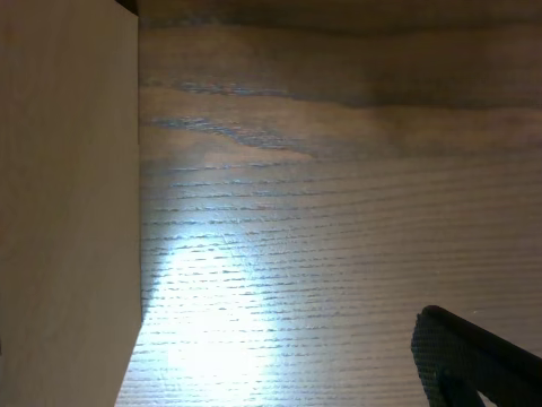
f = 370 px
Depth comparison of point (130, 85) and point (191, 251): the farther is point (191, 251).
Depth comparison of point (124, 110) and point (342, 129): the farther is point (342, 129).
Depth comparison of point (283, 94) and point (490, 375): the farther is point (283, 94).
The scene depth at point (156, 241) is 16 cm.
The distance from point (156, 241) to point (130, 85) is 7 cm.
